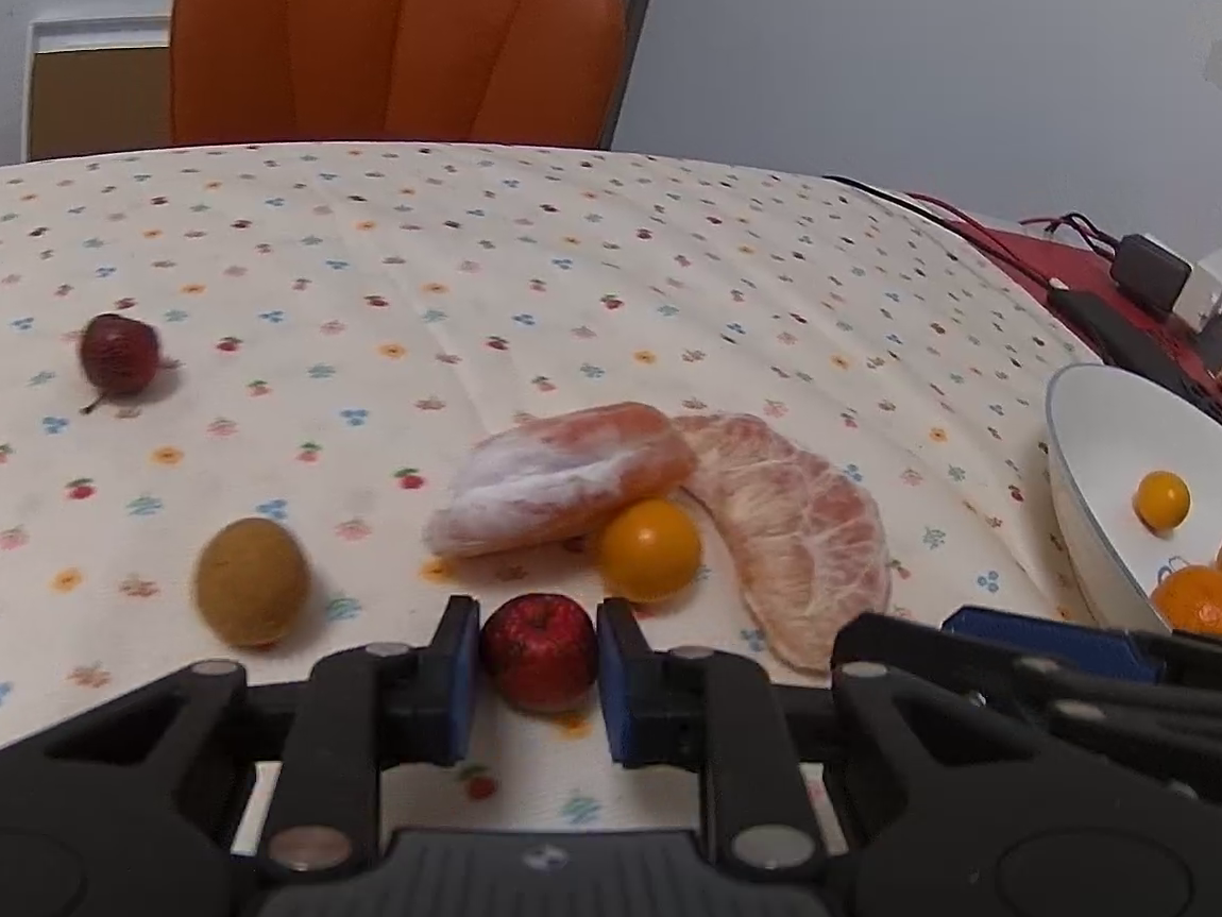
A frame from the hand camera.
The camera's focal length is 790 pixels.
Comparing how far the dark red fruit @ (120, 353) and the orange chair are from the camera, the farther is the orange chair.
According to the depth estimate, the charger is 0.492 metres from the camera.
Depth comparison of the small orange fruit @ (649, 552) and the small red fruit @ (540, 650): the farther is the small orange fruit.
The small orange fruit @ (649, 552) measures 0.026 metres across.
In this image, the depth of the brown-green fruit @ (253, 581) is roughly 0.151 metres.
